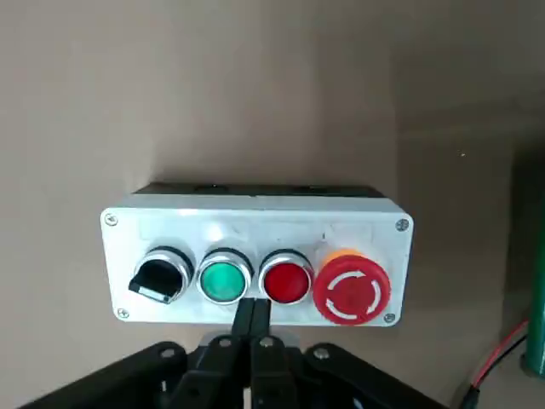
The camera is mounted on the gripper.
the red button at pixel column 352, row 290 real width (centimeters)	3.8
the control box at pixel column 190, row 250 observed depth (centimeters)	18.1
d(the red button at pixel column 352, row 290, the control box at pixel column 190, row 250) (centimeters)	8.8
